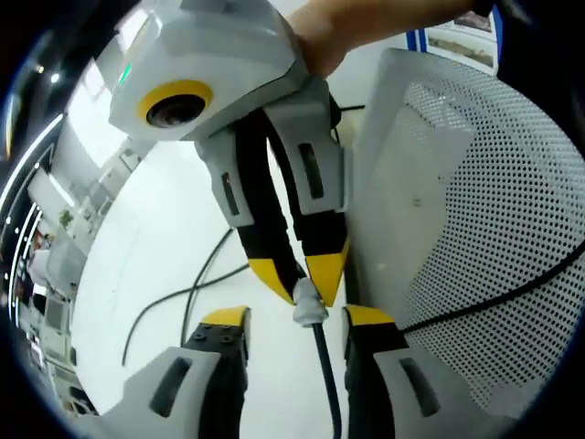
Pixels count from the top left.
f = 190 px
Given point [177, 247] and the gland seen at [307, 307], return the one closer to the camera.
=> the gland seen at [307, 307]
